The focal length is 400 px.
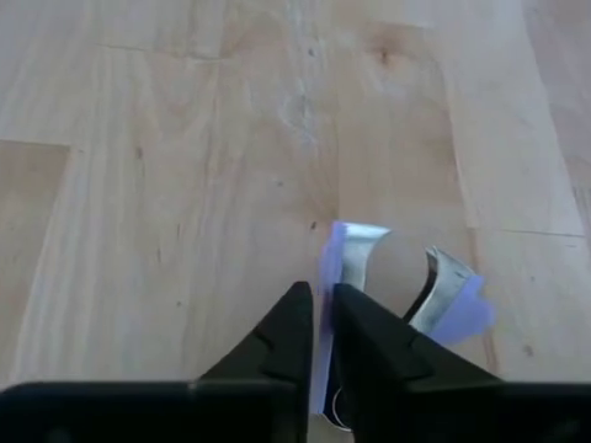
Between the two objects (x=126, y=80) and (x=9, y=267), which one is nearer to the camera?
(x=9, y=267)

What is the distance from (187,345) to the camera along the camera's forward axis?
0.113 meters

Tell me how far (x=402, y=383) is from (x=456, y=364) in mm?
10

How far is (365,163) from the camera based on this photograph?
0.480 ft

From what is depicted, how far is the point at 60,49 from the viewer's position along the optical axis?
0.146 m

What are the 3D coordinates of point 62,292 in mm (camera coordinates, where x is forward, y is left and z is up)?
(114, 68, -21)

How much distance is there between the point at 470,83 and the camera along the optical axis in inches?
6.68

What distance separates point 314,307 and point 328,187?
0.138ft

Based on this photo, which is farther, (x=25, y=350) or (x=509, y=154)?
(x=509, y=154)

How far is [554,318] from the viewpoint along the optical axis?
0.439 feet

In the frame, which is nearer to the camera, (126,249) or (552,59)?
(126,249)

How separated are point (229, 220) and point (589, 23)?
200mm

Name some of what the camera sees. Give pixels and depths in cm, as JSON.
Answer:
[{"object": "remover", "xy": [431, 292], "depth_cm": 13.1}]

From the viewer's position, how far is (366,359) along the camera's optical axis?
0.249ft

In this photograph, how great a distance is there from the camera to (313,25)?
0.169m

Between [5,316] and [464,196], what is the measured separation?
153mm

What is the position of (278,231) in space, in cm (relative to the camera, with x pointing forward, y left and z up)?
(13.1, 0.6, -0.3)

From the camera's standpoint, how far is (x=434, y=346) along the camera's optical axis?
70mm
